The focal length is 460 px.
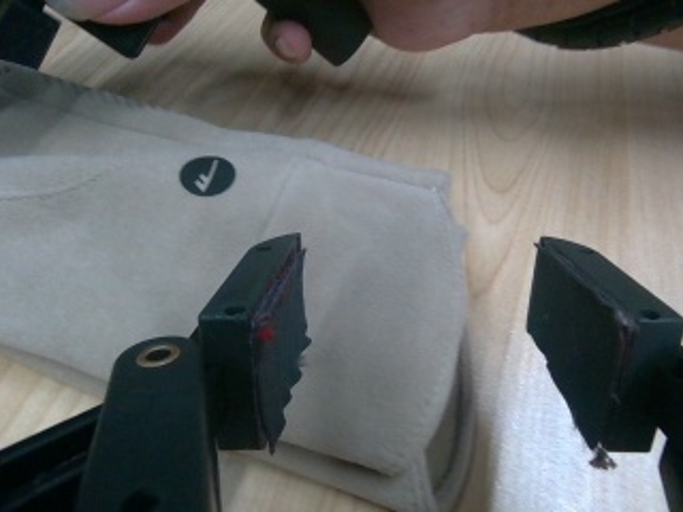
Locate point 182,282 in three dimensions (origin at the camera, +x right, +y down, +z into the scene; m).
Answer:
(-0.040, 0.007, 0.119)

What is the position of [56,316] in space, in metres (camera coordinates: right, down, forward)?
(-0.071, 0.015, 0.121)

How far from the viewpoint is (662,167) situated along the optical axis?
167 mm

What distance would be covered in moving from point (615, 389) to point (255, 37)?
23.1cm

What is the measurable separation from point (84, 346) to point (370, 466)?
7.6 centimetres

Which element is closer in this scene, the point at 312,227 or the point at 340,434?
the point at 340,434

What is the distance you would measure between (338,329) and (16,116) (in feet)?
0.456

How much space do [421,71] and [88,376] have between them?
17.8 cm

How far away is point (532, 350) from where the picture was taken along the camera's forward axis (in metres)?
0.128

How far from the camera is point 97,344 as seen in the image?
0.118m

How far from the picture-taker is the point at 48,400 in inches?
4.81

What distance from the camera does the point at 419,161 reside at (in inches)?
6.93

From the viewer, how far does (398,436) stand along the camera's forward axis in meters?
0.101

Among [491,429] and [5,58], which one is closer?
[491,429]

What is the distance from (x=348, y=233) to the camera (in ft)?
0.411

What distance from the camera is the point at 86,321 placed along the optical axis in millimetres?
120

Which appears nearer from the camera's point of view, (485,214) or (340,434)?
(340,434)
